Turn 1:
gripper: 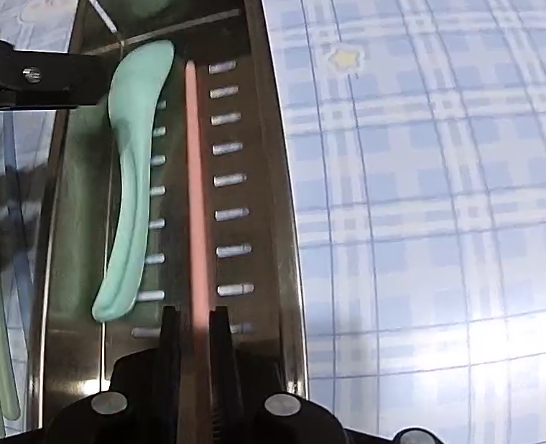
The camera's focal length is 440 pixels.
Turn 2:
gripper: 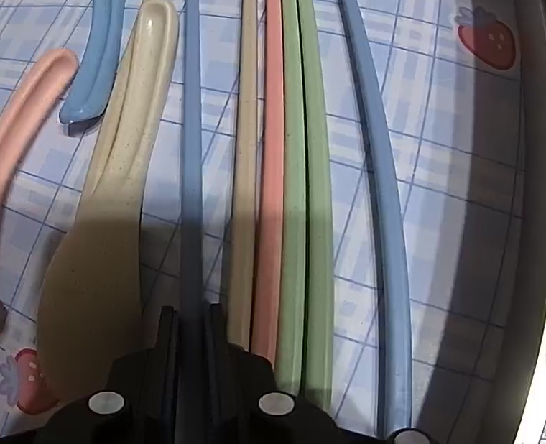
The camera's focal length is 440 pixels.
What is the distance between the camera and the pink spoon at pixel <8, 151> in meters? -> It's 0.150 m away.
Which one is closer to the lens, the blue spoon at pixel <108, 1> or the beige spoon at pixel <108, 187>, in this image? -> Closer: the beige spoon
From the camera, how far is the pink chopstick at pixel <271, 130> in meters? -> Approximately 0.141 m.
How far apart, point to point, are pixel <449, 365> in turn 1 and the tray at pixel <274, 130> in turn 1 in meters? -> That's roughly 0.106 m.
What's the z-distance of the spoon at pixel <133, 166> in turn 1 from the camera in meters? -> The camera is 0.191 m from the spoon at pixel <133, 166> in turn 1.
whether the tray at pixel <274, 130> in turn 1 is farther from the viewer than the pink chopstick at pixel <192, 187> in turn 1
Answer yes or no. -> No.
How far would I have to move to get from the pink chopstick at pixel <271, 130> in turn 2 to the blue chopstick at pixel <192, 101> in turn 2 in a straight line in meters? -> Best guess: 0.033 m.
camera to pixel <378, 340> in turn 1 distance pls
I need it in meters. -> The depth is 0.157 m.
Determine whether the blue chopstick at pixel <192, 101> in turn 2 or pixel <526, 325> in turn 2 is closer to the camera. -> That's pixel <526, 325> in turn 2.
